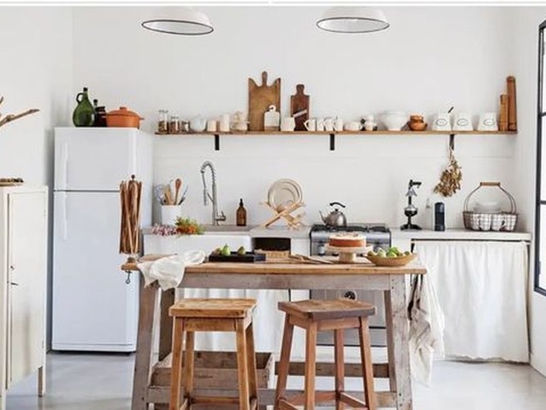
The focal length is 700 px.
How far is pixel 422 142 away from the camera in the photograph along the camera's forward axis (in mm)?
5918

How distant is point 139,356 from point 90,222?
2008 mm

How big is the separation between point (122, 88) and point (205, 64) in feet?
2.48

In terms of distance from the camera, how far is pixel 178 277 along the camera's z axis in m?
3.46

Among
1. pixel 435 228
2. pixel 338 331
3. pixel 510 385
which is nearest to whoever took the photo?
pixel 338 331

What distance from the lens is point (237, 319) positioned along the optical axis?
10.4 feet

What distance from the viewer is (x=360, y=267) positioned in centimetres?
351

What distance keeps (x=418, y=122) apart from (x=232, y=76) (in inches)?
64.0

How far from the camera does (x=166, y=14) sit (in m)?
4.14

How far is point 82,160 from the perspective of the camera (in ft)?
17.6

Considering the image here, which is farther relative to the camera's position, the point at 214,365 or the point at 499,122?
the point at 499,122

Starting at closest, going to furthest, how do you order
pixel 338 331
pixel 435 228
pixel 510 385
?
pixel 338 331
pixel 510 385
pixel 435 228

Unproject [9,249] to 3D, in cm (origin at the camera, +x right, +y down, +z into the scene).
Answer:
(-144, 24, 381)

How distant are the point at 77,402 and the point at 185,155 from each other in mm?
2481

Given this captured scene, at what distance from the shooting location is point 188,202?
19.9 ft

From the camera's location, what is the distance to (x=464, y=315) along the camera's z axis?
533 centimetres

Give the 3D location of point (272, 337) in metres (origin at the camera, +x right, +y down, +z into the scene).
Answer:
(0.00, 1.00, 5.28)

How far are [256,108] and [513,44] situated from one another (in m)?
2.20

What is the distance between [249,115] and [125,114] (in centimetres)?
111

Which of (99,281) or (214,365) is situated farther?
(99,281)

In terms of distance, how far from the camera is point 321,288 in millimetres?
3521

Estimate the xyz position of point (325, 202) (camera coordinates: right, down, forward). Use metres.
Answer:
(0.45, -0.02, 5.98)
